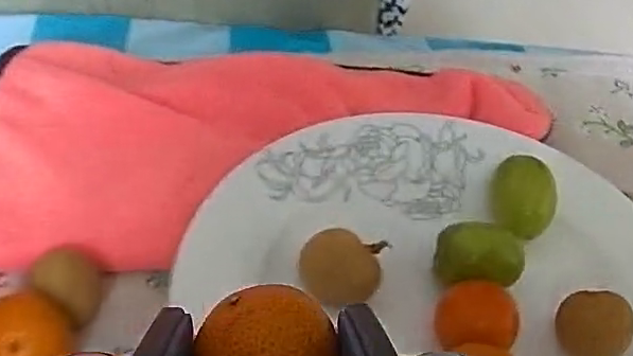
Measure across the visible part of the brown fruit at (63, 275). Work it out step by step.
True span ≈ 2.8 cm
Edges: (41, 257), (100, 306)
Span in pixels = √((100 - 41)² + (306 - 257)²) = 77 px
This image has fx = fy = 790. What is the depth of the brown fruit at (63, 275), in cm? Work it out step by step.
Depth = focal length × true span / span in pixels = 790 × 2.8 / 77 = 28.7 cm
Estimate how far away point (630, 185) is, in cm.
35.3
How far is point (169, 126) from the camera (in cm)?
32.8
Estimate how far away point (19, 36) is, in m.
0.425
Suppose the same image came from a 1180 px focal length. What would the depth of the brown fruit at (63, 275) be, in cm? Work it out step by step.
Depth = focal length × true span / span in pixels = 1180 × 2.8 / 77 = 42.9 cm
